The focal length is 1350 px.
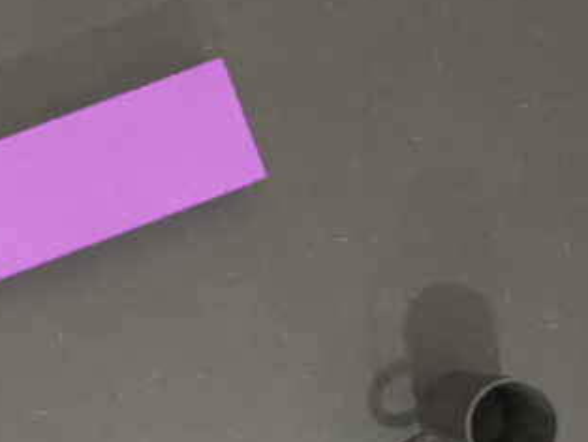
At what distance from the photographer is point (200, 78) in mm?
968

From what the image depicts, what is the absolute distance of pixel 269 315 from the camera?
104.1cm

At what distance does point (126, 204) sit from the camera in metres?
0.95

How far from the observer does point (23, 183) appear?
93.5 cm

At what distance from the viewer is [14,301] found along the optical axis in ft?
3.27

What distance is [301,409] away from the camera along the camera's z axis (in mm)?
1042
